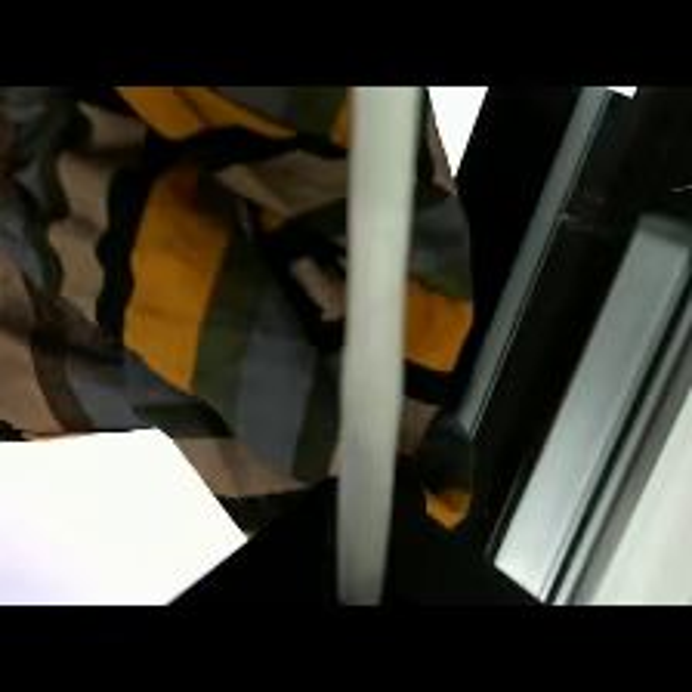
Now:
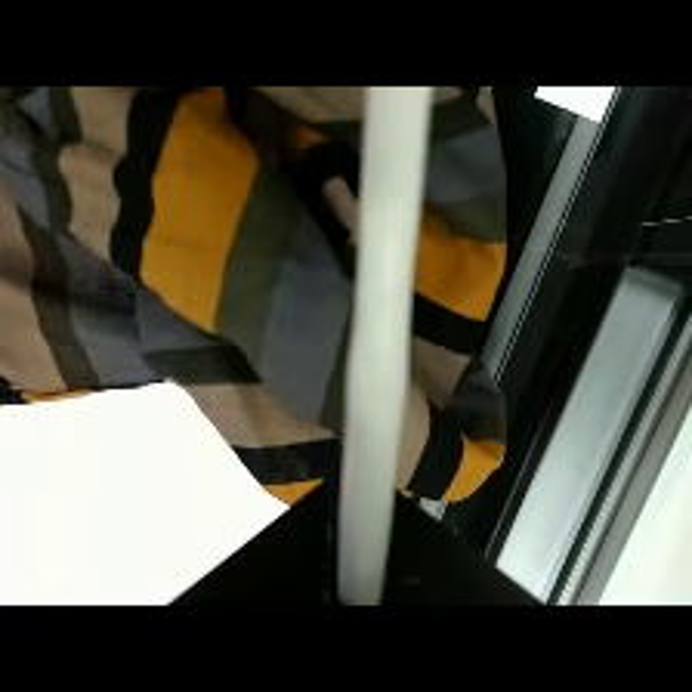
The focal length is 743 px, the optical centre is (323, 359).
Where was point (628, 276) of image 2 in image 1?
[645, 225]
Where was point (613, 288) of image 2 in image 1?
[629, 237]
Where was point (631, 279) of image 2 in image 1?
[645, 231]
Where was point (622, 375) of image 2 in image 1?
[639, 324]
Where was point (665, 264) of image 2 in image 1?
[682, 211]
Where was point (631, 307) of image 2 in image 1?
[648, 256]
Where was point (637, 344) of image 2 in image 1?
[655, 293]
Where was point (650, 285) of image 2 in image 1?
[667, 233]
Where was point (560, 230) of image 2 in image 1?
[576, 179]
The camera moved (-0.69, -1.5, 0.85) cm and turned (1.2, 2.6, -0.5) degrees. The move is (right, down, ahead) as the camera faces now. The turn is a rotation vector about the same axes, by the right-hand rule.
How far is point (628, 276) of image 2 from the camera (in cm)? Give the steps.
Match in image 1: (645, 225)
Lens distortion: small
Corrected for the turn = (645, 225) rotated by (-1.2, -2.6, 0.5) degrees = (606, 246)
Disparity in y = 246 - 276 = -30 px
Pixels from centre = 246 - 359 = -113 px
Depth = (focal length * move down - pixels from centre * move ahead) / disparity = (743 * (-1.5) - (-113) * 0.85) / (-30) = (-1114.5 - (-96.05)) / (-30) = -1018.45 / (-30) = 33.9 cm
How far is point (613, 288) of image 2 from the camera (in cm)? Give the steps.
Match in image 1: (629, 237)
Lens distortion: small
Corrected for the turn = (629, 237) rotated by (-1.2, -2.6, 0.5) degrees = (590, 257)
Disparity in y = 257 - 288 = -31 px
Pixels from centre = 257 - 359 = -102 px
Depth = (focal length * move down - pixels from centre * move ahead) / disparity = (743 * (-1.5) - (-102) * 0.85) / (-31) = (-1114.5 - (-86.7)) / (-31) = -1027.8 / (-31) = 33.2 cm
